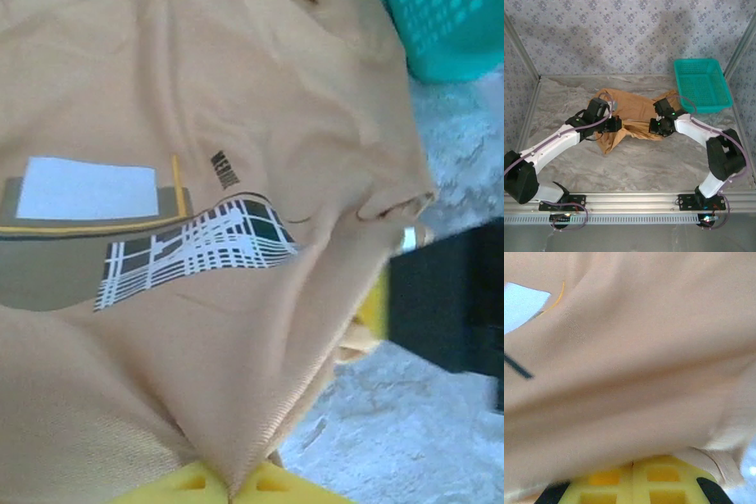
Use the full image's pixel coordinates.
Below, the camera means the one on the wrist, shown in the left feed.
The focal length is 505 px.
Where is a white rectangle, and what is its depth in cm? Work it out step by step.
Position in the image: (87, 190)
Edges: (21, 187), (157, 195)
Size in pixels = sqrt((157 - 21)^2 + (195 - 187)^2) = 136 px
Real size: about 6.7 cm
Depth = focal length * real size / size in pixels = 505 * 6.7 / 136 = 24.9 cm
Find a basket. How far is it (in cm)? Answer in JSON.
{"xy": [472, 29], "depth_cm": 34.0}
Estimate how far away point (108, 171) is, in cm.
26.1
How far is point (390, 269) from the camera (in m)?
0.227
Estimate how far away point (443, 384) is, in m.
0.366
